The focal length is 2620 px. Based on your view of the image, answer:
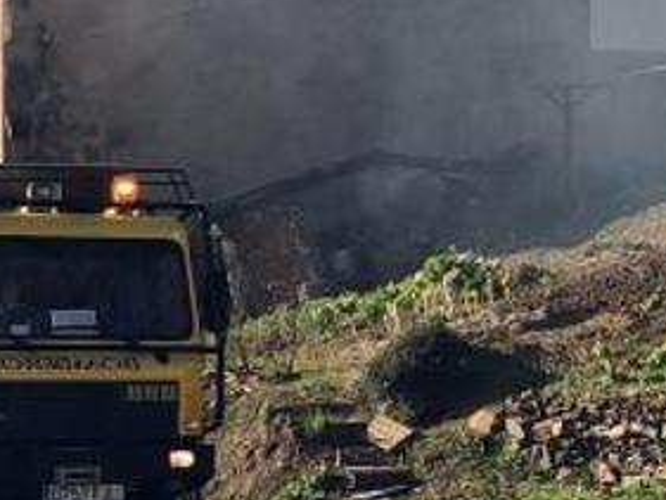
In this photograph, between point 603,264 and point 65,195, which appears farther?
point 603,264

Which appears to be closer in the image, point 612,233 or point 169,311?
point 169,311

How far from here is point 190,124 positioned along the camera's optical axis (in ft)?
118

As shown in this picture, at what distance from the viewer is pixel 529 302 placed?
991 inches

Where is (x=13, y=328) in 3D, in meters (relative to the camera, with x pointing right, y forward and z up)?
(-2.17, 17.68, -0.53)

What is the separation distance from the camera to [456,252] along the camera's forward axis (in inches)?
1200

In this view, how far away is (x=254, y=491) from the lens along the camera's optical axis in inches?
869

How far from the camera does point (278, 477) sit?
21958mm

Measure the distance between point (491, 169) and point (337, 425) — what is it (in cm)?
1297

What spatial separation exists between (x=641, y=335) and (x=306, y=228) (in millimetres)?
12869

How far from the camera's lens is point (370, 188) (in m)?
35.1

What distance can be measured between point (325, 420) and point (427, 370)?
3.40ft

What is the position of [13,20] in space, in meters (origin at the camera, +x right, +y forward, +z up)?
(-4.28, 35.06, 3.07)

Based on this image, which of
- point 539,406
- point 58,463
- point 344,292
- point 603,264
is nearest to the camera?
point 58,463

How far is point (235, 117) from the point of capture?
3575 cm

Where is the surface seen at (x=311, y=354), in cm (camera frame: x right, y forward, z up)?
(-22, 2704, -108)

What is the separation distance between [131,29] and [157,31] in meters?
0.36

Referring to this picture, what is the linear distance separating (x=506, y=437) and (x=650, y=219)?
8.81 meters

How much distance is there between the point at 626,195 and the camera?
31.7m

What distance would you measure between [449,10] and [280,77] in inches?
96.6

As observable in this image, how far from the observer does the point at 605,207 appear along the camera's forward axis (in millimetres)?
31631

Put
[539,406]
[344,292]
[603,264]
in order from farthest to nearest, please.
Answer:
[344,292]
[603,264]
[539,406]

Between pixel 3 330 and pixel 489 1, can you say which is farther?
pixel 489 1
